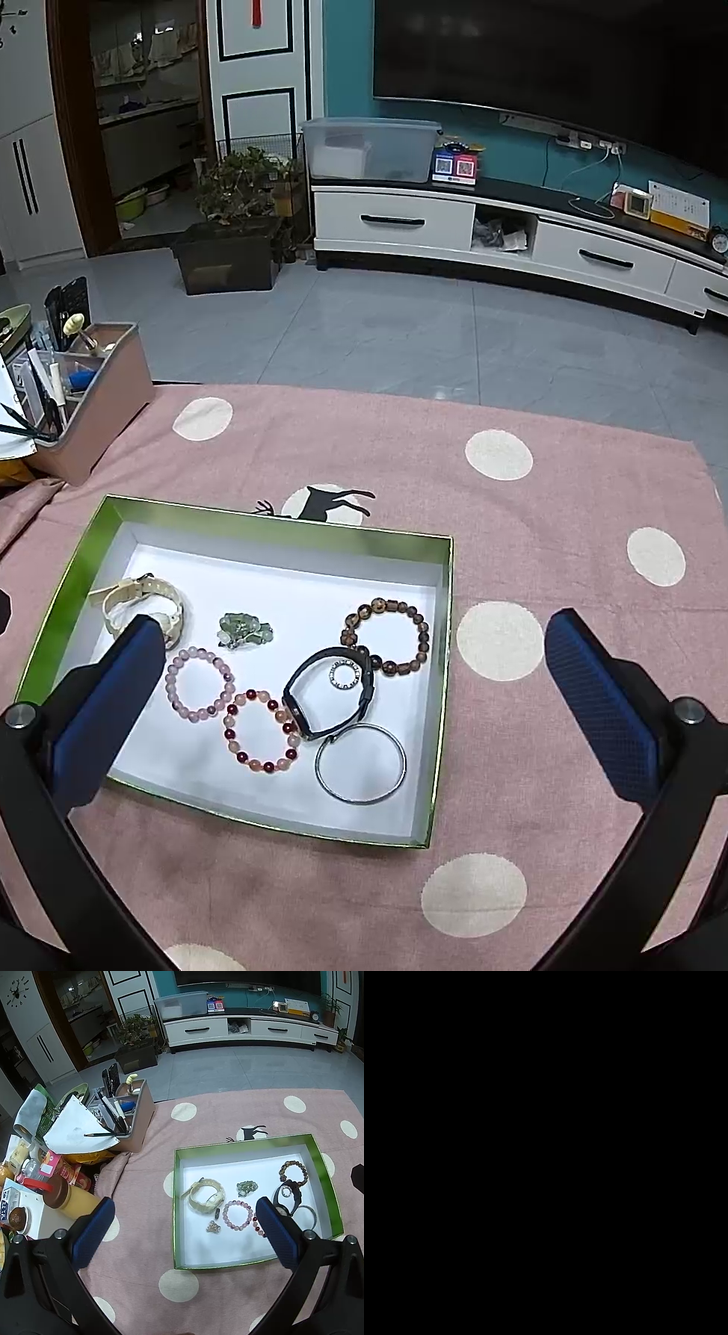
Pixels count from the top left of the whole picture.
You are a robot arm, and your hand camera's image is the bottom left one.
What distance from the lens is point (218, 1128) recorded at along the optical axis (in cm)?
41.3

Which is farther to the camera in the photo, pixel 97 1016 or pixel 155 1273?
pixel 97 1016

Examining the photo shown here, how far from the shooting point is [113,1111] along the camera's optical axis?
14.74 inches

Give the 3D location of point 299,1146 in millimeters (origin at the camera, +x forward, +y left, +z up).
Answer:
(304, -245, 13)

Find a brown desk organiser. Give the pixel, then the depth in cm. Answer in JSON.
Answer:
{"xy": [134, 1113], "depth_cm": 38.4}

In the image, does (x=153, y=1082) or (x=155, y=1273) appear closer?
(x=155, y=1273)

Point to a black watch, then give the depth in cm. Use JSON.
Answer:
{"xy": [288, 1199], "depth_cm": 28.6}

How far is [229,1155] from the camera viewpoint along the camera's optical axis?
0.330 metres

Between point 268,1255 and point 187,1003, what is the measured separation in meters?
1.781

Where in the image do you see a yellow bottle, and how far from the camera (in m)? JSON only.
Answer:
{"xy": [71, 1198], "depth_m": 0.259}

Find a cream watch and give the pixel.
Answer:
(207,1196)

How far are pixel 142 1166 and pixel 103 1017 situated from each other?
12.396 ft

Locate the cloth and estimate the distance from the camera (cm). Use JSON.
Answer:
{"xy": [241, 1110], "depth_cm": 43.0}

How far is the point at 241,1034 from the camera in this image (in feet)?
4.462

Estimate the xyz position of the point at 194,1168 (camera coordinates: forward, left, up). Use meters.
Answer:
(0.364, -0.026, -0.031)

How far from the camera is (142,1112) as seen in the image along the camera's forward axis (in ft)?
1.388

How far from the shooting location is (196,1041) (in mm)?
1453

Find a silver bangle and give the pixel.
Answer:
(307, 1217)

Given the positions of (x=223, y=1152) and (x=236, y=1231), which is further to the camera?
(x=223, y=1152)

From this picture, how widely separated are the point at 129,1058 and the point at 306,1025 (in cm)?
189.7

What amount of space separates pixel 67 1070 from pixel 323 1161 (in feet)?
9.460

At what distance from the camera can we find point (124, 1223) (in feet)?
1.071

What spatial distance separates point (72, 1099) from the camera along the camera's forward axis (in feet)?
1.229
